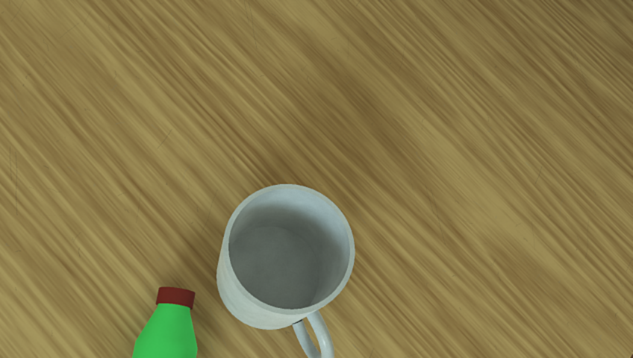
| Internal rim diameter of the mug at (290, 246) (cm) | 9.0 cm |
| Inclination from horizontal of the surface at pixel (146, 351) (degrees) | 33° |
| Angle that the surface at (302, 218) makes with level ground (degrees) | 89° |
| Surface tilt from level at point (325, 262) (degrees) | 89° |
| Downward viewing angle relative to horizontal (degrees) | 66° |
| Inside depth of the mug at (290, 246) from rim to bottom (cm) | 10.3 cm |
